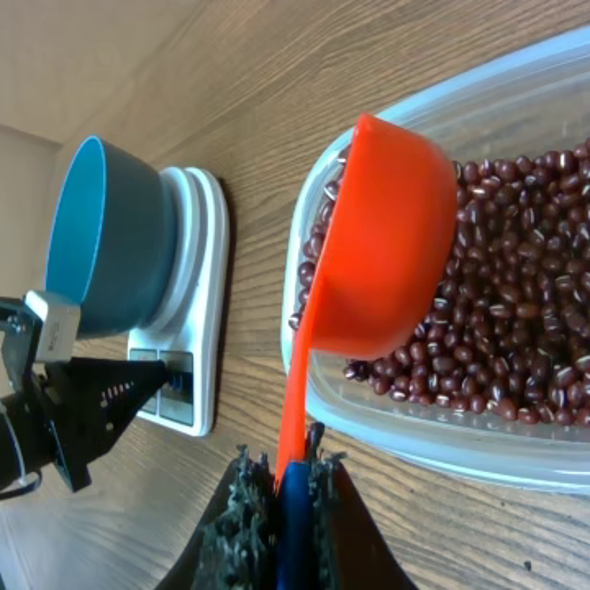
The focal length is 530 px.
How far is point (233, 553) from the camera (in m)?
0.062
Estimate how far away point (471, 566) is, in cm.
21.6
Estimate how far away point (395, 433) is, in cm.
16.4
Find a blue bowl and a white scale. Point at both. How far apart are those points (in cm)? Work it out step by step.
Blue bowl: pixel (113, 240), depth: about 36.2 cm
White scale: pixel (179, 336), depth: about 42.3 cm
Offset in the image plane: about 7.7 cm
Depth offset = 42.3 - 36.2 = 6.1 cm
Distance = sqrt(offset in the image plane^2 + depth offset^2) = sqrt(7.7^2 + 6.1^2) = 9.8 cm
